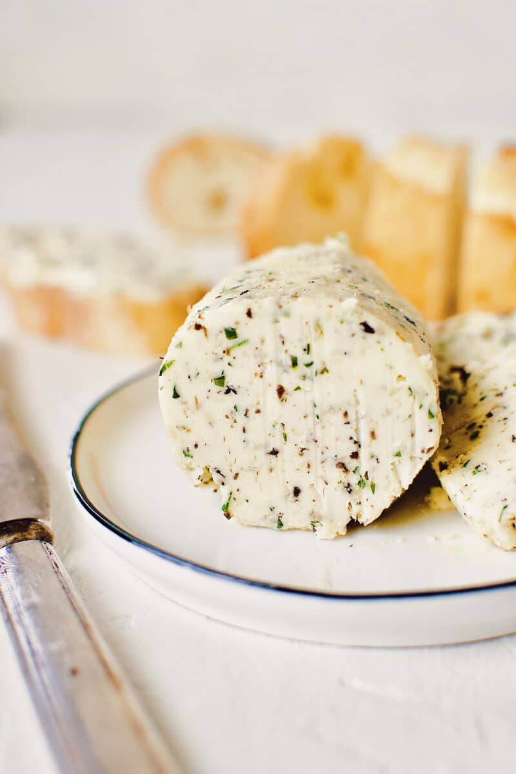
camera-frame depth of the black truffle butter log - 21.7cm.
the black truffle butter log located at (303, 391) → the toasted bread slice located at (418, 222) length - 11.0cm.
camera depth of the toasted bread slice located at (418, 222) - 31.3cm.
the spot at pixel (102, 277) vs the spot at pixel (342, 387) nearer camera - The spot at pixel (342, 387).
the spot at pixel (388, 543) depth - 21.8cm.
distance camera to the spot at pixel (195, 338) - 21.6cm.
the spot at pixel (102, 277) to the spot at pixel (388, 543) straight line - 13.3cm.
